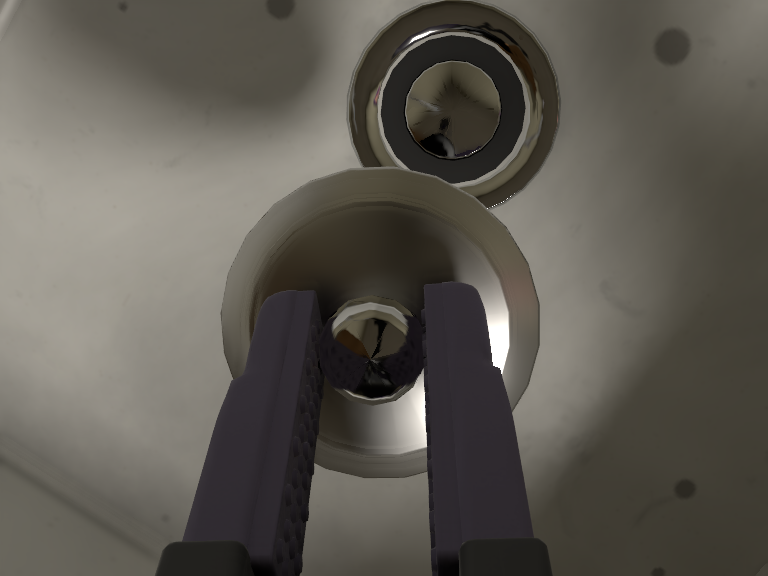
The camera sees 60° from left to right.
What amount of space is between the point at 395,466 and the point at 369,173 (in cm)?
6.3

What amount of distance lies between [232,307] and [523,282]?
0.061 metres

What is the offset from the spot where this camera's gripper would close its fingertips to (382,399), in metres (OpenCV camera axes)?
(0.002, 0.014, -0.009)

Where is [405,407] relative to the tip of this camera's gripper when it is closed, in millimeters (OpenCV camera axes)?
(7, 19, 10)

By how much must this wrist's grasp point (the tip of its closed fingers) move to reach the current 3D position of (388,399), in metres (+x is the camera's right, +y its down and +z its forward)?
(0.003, 0.014, -0.009)

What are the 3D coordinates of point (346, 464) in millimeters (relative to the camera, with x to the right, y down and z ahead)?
(-8, 38, 146)

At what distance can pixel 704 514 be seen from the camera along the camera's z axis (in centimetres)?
31.3

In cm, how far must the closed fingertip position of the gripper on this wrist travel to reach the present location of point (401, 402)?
2.1

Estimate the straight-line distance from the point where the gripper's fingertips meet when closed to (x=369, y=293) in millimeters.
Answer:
8

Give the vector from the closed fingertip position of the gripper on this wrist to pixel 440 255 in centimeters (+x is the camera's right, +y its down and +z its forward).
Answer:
(1.3, -1.3, 0.4)

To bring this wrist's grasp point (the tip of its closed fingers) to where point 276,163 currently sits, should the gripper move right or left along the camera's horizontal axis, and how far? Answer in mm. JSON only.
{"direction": "left", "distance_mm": 45}

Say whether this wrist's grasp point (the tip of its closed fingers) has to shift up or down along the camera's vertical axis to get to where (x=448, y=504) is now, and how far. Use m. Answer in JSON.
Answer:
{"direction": "down", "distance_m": 0.022}

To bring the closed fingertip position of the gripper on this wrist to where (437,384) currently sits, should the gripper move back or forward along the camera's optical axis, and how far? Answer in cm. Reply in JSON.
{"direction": "back", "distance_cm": 2.7}

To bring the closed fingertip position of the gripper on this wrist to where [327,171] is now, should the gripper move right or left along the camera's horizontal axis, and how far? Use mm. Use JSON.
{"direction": "left", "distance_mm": 23}

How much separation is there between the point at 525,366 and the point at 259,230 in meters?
0.062

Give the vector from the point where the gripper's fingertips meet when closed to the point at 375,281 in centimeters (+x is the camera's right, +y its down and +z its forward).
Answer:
(0.0, -0.7, 0.5)

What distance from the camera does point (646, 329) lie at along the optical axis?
0.981 feet

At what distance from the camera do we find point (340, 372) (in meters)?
0.120

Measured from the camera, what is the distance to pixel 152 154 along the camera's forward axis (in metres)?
0.298

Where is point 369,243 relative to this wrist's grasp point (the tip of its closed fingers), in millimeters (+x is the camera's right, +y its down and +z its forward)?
(-1, -15, 5)
